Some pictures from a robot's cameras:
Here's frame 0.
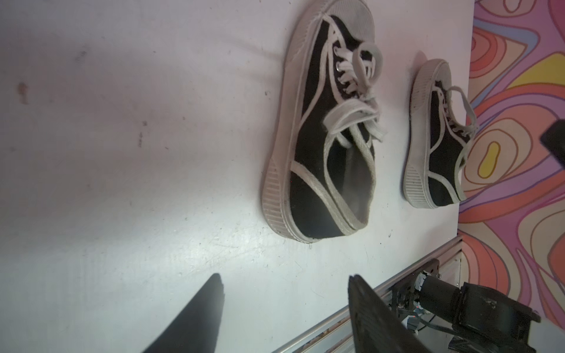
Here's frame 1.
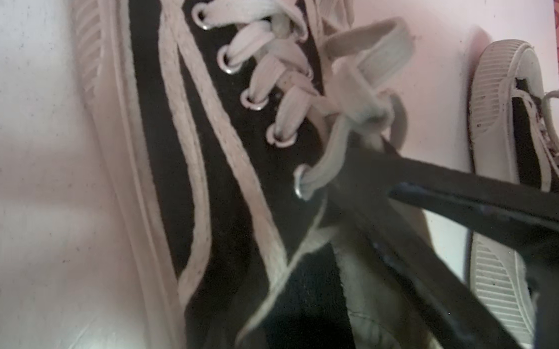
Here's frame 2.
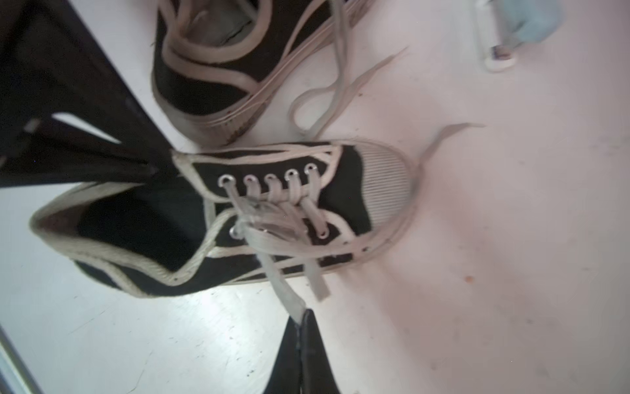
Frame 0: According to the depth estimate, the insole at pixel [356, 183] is 17.2 cm from the camera.
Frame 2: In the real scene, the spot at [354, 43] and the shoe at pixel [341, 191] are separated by 14.8 cm, point to point.
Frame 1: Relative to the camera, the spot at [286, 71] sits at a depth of 10.7 cm.
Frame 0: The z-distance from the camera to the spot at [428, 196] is 32.4 cm.
